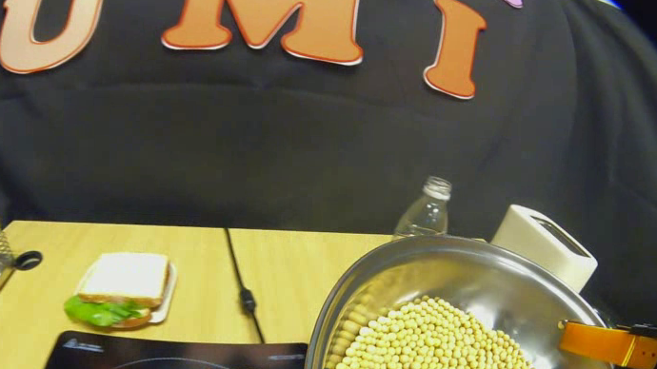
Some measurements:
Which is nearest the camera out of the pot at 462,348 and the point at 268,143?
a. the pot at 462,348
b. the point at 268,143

a. the pot at 462,348

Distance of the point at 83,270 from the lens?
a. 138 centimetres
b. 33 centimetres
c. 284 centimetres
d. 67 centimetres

b. 33 centimetres

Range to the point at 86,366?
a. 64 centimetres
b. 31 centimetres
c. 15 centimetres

c. 15 centimetres

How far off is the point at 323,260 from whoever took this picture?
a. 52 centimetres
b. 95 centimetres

a. 52 centimetres

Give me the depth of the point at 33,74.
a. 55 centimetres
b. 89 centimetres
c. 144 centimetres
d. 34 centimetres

d. 34 centimetres

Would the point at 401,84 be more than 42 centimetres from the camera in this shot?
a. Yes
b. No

a. Yes

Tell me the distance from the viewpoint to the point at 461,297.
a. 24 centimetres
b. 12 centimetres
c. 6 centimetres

a. 24 centimetres

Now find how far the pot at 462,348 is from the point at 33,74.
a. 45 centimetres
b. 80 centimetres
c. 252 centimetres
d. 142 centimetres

b. 80 centimetres

